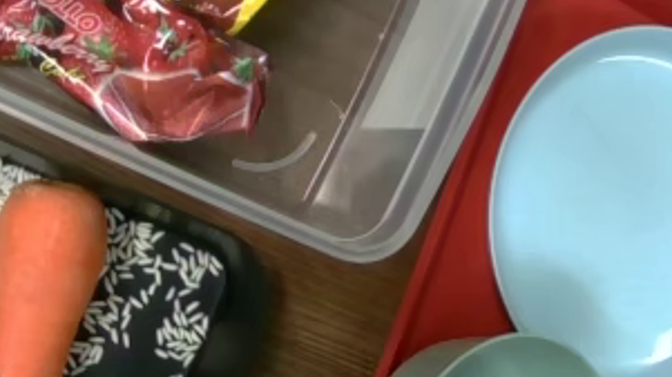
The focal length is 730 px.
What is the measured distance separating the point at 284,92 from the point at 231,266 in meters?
0.078

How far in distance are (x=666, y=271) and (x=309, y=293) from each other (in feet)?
0.612

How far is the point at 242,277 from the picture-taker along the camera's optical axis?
0.308m

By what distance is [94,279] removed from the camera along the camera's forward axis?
0.876ft

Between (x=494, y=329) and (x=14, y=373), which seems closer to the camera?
(x=14, y=373)

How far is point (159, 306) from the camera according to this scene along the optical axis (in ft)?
0.986

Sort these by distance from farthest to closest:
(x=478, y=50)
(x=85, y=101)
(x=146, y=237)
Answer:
(x=146, y=237) → (x=85, y=101) → (x=478, y=50)

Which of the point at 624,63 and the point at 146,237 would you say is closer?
the point at 146,237

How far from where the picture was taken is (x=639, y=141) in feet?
1.182

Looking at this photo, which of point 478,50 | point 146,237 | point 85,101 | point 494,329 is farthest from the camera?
point 494,329

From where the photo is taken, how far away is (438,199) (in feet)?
1.078

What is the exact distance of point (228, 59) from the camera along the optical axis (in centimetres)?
26.4

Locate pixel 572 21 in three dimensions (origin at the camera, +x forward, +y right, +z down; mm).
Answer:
(352, 118, -83)

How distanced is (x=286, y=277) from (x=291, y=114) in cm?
7.1

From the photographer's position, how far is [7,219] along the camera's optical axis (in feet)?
0.828

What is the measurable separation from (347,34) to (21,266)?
6.42 inches

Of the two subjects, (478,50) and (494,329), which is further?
(494,329)

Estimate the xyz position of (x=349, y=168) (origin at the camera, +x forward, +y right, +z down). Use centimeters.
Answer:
(29.8, 0.6, -0.8)

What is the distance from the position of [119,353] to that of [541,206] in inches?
7.87

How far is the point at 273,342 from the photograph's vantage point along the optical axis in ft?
1.037

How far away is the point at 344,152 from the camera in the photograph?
0.315 metres

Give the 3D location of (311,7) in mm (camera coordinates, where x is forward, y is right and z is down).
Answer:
(318, -11, -80)

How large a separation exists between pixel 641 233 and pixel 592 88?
0.078 metres
